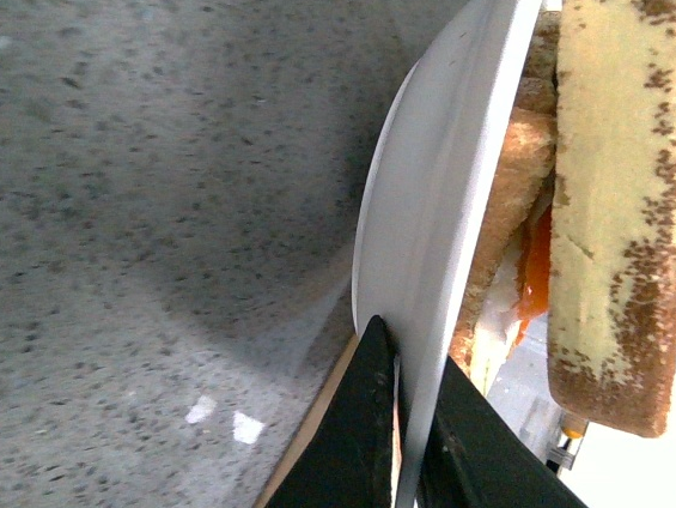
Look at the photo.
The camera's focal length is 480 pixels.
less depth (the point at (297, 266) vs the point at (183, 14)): point at (183, 14)
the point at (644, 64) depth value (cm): 8
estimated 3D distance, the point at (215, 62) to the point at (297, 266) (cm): 7
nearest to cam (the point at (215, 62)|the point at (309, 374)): point at (215, 62)
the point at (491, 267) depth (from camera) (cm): 11
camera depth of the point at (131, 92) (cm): 10
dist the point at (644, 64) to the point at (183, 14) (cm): 9
